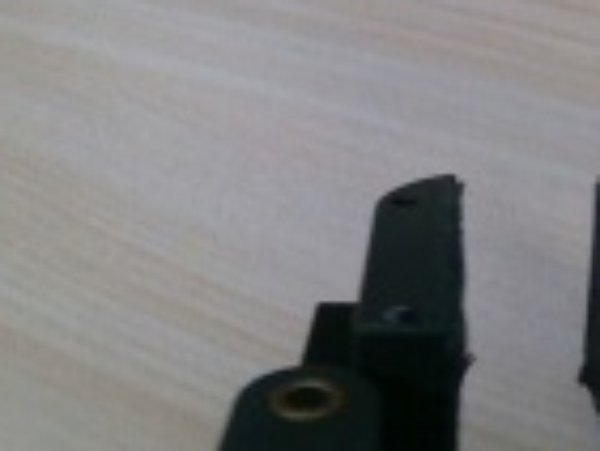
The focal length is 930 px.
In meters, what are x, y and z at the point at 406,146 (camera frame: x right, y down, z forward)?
(0.019, -0.014, 0.164)

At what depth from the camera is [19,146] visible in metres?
0.183

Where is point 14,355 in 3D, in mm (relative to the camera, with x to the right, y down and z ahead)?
(-47, 22, 165)

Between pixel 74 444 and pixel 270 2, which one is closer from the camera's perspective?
pixel 74 444

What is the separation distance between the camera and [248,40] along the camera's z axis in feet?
0.597

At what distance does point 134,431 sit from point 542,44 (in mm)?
98

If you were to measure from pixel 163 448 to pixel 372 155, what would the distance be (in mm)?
60

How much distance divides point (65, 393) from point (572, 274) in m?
0.085

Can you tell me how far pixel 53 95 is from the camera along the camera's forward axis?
187 millimetres

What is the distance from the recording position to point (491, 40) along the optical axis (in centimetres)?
17.0

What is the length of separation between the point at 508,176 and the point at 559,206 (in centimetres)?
1.0

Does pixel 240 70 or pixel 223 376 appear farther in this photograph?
pixel 240 70

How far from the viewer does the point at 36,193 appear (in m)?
0.178

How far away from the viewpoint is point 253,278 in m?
0.160

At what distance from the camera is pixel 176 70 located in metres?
0.183

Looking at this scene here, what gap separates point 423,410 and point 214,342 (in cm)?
8.5

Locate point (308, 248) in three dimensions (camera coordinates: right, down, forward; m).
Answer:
(0.002, 0.004, 0.160)

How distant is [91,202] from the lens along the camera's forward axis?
0.174m

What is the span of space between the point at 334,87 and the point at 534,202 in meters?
0.044

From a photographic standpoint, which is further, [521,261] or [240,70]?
[240,70]

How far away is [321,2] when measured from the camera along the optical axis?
182 mm
